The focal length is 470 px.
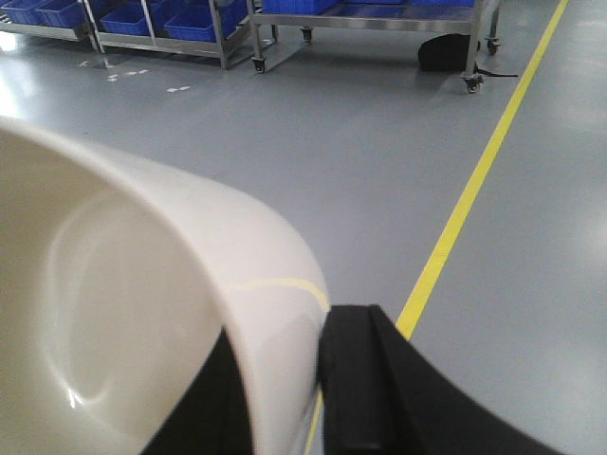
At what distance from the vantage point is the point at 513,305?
1.420 m

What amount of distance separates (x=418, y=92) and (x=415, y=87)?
2.55 inches

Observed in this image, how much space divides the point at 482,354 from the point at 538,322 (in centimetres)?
21.2

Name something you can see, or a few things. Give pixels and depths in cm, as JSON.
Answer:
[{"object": "white bin", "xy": [134, 285], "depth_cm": 15.4}]

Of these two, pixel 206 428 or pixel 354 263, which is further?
pixel 354 263

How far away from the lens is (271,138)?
2.402m

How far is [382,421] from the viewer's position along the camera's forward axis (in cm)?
7.9

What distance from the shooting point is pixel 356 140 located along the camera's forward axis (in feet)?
7.534

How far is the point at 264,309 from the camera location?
8.8 centimetres

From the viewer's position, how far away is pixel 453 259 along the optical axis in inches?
62.87

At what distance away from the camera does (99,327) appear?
15.8 centimetres

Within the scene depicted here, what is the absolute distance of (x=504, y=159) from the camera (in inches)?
80.51

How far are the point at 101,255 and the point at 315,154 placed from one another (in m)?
2.114

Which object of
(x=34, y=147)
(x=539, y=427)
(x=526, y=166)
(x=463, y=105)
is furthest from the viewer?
(x=463, y=105)

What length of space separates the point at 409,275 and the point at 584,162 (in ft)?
3.318

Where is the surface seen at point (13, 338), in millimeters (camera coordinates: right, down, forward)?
(-95, 42, 157)

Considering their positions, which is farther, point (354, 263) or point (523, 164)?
point (523, 164)

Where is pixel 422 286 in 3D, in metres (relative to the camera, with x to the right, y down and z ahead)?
(0.389, 0.240, 1.517)
